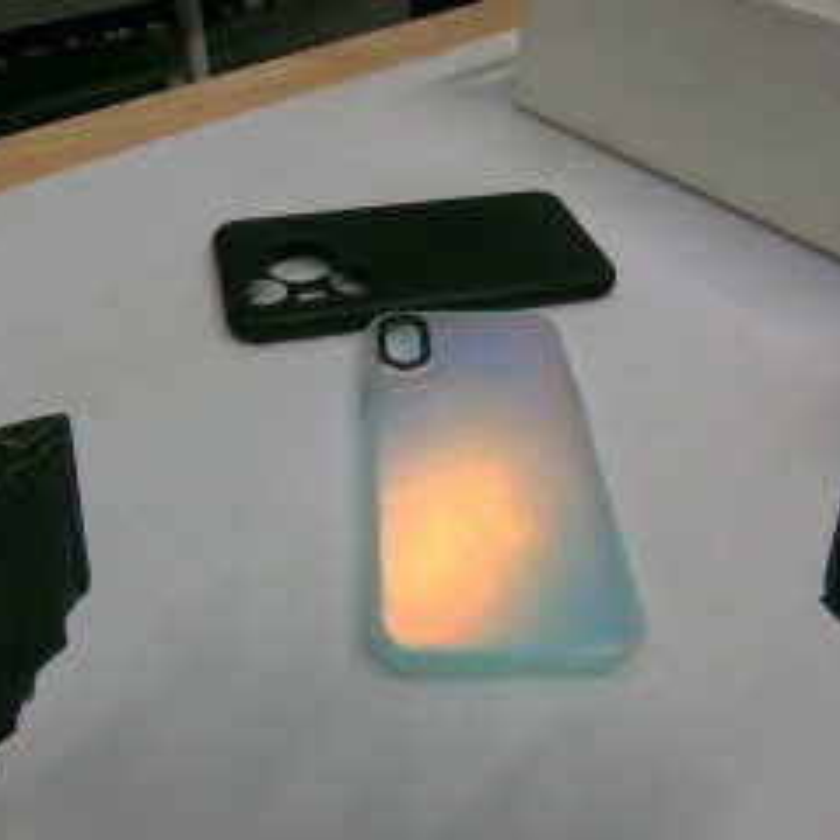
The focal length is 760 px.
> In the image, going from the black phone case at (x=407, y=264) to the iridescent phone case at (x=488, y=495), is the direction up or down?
down
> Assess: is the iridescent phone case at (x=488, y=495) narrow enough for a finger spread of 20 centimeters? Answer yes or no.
yes
